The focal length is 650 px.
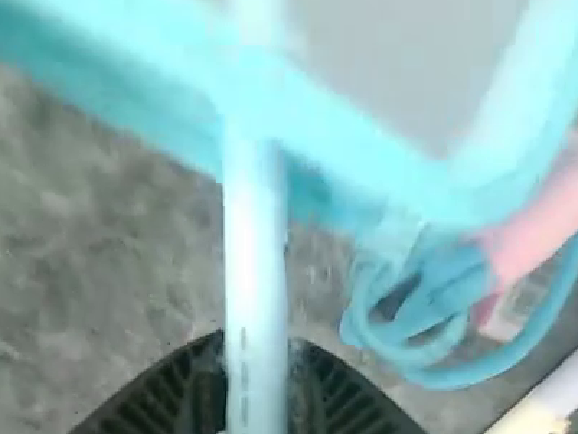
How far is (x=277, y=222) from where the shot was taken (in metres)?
0.122

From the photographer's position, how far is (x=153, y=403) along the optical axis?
0.106m

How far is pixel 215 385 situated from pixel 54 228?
9.4 centimetres

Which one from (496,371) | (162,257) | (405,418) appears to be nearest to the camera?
(405,418)

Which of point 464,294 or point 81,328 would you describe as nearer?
point 464,294

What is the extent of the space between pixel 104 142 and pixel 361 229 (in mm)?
87

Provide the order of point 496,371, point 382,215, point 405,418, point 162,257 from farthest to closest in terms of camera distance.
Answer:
point 162,257 → point 496,371 → point 382,215 → point 405,418

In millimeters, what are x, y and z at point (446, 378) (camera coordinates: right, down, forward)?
(42, 44, 173)

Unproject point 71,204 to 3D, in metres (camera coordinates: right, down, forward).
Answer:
(-0.062, -0.004, 0.187)

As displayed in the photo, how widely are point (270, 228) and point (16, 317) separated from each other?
108 millimetres

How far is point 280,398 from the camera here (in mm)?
121

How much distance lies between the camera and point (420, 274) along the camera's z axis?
0.450 ft

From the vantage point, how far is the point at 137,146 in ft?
0.602

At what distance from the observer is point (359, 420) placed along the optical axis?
0.106 m

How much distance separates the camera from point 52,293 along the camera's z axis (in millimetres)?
191

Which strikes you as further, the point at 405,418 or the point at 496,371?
the point at 496,371

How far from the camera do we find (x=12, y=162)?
18.5 centimetres

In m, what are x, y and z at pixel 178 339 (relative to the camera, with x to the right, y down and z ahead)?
(-0.033, 0.036, 0.192)

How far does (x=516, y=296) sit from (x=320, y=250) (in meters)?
0.055

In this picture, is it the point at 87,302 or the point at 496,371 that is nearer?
the point at 496,371

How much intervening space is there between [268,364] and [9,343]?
108 millimetres

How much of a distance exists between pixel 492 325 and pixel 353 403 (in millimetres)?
77

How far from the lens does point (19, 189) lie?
0.611 feet
